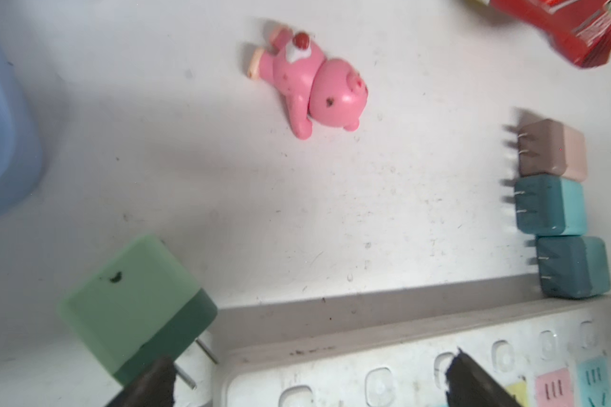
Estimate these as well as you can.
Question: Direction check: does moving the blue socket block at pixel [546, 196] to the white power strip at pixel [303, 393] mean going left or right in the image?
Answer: left

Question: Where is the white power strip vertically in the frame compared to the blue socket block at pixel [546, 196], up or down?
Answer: down

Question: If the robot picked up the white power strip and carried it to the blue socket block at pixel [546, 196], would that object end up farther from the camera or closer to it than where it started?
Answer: farther

